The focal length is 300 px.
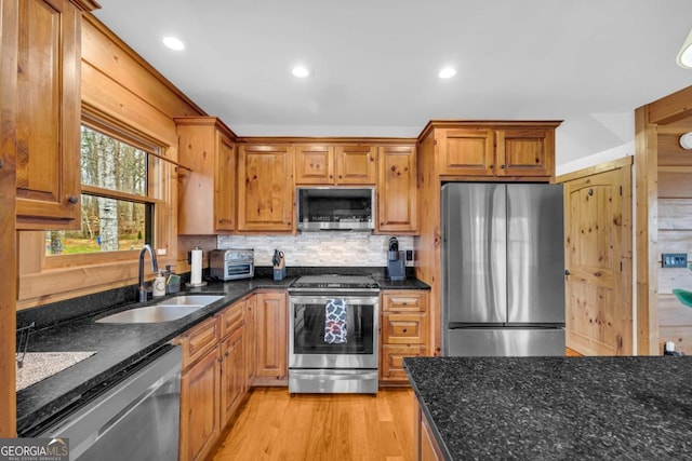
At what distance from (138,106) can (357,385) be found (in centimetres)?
266

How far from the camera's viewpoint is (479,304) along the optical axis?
2.33m

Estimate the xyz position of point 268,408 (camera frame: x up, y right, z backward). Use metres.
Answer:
(-1.40, -0.61, -2.34)

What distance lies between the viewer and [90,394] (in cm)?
94

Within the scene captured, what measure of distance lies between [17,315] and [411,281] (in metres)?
2.65

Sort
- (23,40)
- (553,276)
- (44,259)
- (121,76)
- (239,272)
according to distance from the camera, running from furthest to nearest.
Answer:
(239,272), (553,276), (121,76), (44,259), (23,40)

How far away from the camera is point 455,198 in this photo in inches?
92.9

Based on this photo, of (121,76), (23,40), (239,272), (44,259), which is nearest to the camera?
(23,40)

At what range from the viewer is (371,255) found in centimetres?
322

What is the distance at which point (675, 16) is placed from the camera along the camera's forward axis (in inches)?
61.4

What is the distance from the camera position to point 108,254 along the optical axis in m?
1.82

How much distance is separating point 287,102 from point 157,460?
97.4 inches

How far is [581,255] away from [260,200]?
3.72 m

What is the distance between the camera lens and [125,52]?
1.83 meters

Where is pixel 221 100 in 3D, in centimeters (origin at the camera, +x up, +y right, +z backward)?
(112, -108, -257)

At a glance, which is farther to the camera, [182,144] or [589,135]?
[589,135]

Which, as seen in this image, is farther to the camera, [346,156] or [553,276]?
[346,156]

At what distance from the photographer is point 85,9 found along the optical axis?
110cm

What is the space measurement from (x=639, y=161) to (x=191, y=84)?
3.82m

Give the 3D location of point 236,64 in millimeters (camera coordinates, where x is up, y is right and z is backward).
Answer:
(1127, -743, -2008)

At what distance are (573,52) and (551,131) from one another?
2.69 ft

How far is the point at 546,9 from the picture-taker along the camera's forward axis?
150cm

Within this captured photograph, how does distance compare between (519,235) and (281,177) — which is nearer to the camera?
(519,235)
